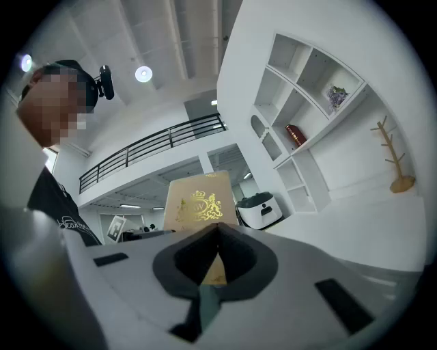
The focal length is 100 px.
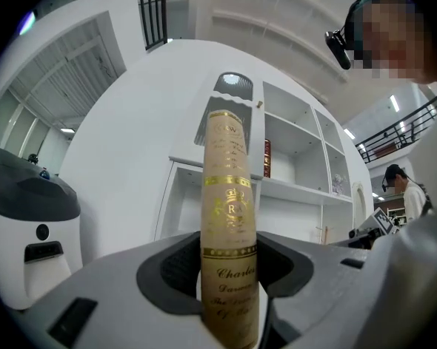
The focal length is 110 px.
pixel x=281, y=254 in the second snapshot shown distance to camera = 5 cm
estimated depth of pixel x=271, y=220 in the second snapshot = 56 cm
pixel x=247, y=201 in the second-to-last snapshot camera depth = 136 cm
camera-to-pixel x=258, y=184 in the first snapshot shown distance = 203 cm
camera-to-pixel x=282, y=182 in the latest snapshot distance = 36 cm
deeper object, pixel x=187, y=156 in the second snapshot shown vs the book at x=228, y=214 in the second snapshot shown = pixel x=187, y=156 in the second snapshot shown
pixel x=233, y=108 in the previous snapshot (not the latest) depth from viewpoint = 188 cm
